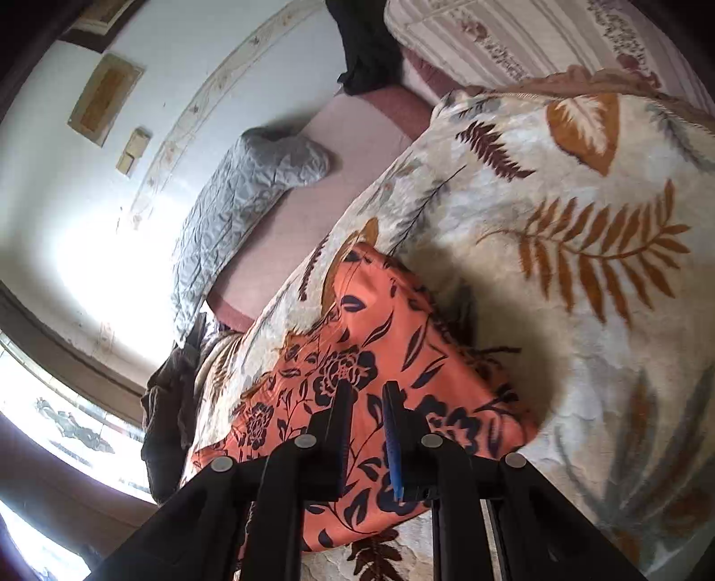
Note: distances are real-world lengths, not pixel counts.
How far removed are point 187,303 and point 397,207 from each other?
0.582 metres

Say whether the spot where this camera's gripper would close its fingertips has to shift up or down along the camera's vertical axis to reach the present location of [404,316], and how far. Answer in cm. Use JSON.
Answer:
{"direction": "up", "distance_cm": 3.5}

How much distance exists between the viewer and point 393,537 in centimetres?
14.9

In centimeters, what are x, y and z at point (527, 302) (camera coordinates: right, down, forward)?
(11.5, -0.9, 16.6)

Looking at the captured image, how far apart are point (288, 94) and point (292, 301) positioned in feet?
2.261

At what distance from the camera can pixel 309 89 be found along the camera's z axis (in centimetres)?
64.0

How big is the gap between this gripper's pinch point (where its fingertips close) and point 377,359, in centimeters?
9.3

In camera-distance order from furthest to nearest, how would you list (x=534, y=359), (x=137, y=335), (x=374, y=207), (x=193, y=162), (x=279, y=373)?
(x=137, y=335), (x=193, y=162), (x=374, y=207), (x=279, y=373), (x=534, y=359)

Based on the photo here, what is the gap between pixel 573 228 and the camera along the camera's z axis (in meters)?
0.159

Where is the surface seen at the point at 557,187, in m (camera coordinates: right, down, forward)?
(0.182, -0.120, 0.188)

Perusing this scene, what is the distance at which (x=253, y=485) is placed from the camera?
6.5 cm

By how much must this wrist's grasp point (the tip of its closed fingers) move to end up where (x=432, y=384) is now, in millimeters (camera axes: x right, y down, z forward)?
(41, 5, 31)

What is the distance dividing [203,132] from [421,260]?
86.9 cm

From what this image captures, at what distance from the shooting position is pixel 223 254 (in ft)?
1.876

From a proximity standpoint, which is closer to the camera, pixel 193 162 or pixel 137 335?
pixel 193 162

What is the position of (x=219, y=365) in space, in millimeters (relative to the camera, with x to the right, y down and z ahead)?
(-400, 140, 684)

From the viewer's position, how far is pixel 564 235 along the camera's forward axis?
6.43 inches

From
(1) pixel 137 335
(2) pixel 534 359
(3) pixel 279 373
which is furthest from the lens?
(1) pixel 137 335

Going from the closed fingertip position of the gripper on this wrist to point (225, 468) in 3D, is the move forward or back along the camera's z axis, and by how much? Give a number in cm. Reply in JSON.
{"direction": "back", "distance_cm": 6.4}

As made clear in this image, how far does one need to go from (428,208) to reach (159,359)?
1.418 metres

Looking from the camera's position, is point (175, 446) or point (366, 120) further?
point (175, 446)

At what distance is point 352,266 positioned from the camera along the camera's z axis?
0.273 meters

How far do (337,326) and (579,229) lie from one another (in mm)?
257

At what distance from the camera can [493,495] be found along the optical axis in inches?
2.37

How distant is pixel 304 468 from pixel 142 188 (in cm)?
110.2

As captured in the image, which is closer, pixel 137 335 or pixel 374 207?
pixel 374 207

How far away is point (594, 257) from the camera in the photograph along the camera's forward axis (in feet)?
0.447
